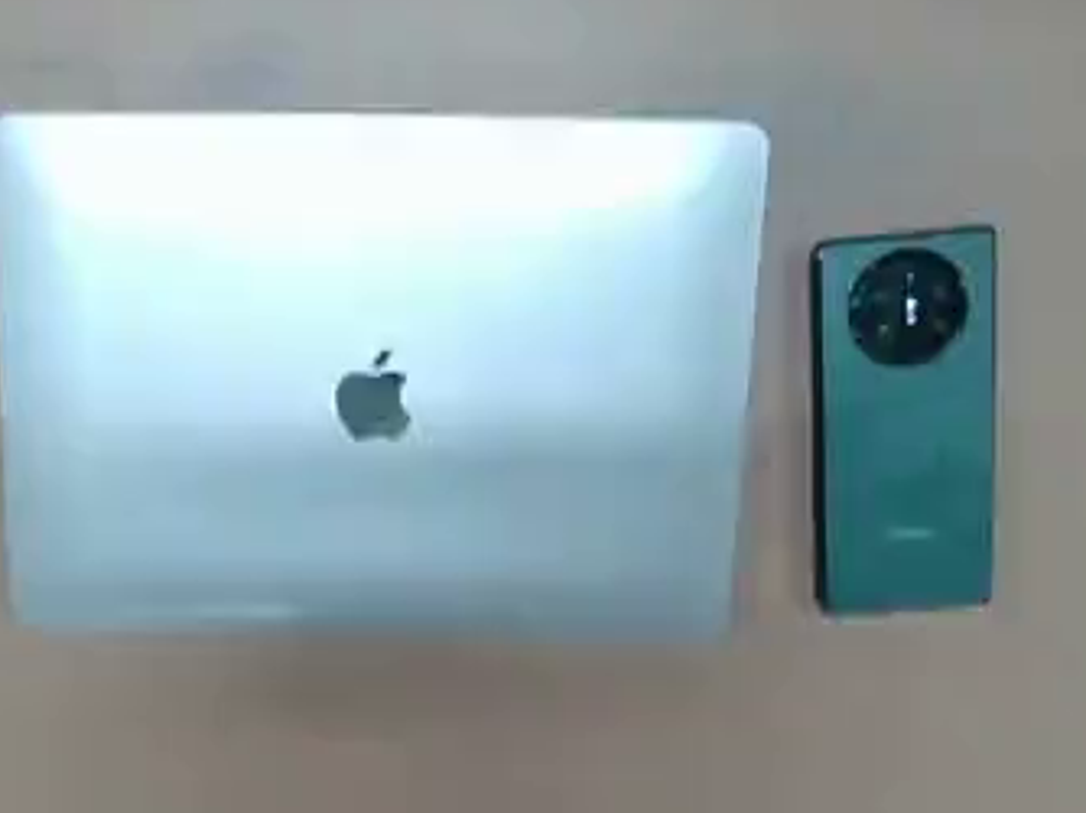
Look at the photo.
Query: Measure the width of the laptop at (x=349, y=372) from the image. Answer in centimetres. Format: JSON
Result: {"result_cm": 21.0}
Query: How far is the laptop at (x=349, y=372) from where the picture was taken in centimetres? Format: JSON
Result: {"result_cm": 51.4}
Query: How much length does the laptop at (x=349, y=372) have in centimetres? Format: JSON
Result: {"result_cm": 30.5}
